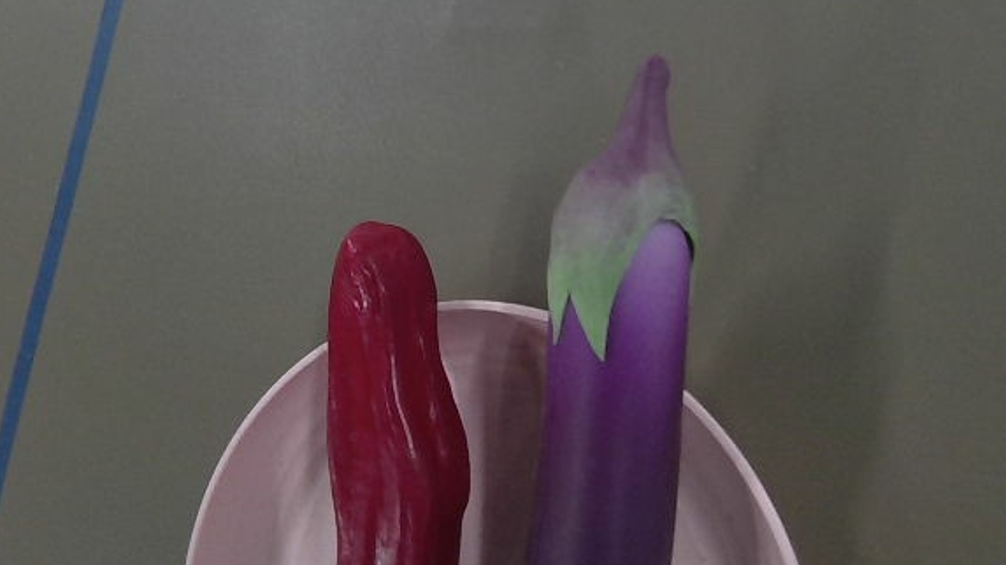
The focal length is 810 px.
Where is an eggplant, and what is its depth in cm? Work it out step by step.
Pixel: (613, 460)
Edge pixels: (548, 352), (684, 366)
Apparent span = sqrt((684 - 548)^2 + (366 - 352)^2) = 137 px
True span: about 3.5 cm
Depth = focal length * true span / apparent span = 810 * 3.5 / 137 = 20.7 cm
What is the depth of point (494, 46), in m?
0.298
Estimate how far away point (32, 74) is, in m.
0.384
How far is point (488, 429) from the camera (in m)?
0.270
